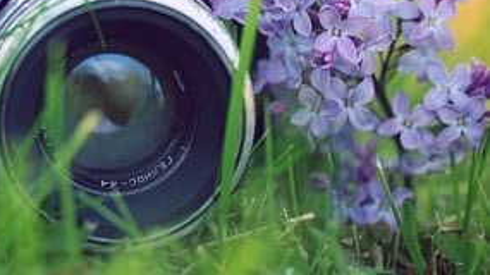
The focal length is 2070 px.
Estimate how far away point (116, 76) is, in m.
0.46
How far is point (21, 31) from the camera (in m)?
0.44
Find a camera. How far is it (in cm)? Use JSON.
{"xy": [85, 50], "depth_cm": 45.8}
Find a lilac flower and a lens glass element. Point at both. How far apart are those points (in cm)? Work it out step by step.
Lilac flower: at (315, 110), depth ≈ 46.6 cm
Lens glass element: at (117, 110), depth ≈ 45.8 cm
Offset across the image ≈ 4.5 cm
Depth offset = 46.6 − 45.8 = 0.8 cm
Total distance = √(offset across the image² + depth offset²) = √(4.5² + 0.8²) = 4.6 cm
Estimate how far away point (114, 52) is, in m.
0.46
